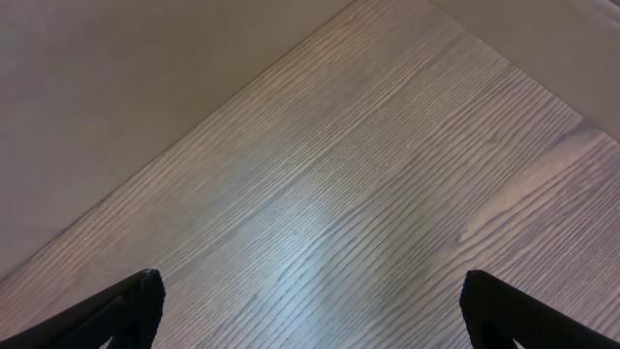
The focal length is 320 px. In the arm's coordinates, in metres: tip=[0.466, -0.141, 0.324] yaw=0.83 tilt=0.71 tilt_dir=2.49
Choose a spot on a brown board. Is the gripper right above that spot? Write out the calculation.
Brown board: at (121, 68)
Spot straight below the gripper: (327, 268)
Error right in the picture ≈ -0.215 m
Error up in the picture ≈ 0.204 m
Picture right, in the arm's axes = (cos(yaw), sin(yaw)) = (cos(0.83), sin(0.83)) = (0.675, 0.738)
Picture up, in the arm's axes = (-sin(yaw), cos(yaw)) = (-0.738, 0.675)
Move = error right × picture right + error up × picture up = -0.215 × (0.675, 0.738) + 0.204 × (-0.738, 0.675) = (-0.296, -0.021) m
New position = tip + move = (0.466, -0.141) + (-0.296, -0.021) = (0.170, -0.162) m
Length of the move = √((-0.296)² + (-0.021)²) = 0.297 m
Lined up (within 0.02 m)? 0.297 ≥ 0.02, so no
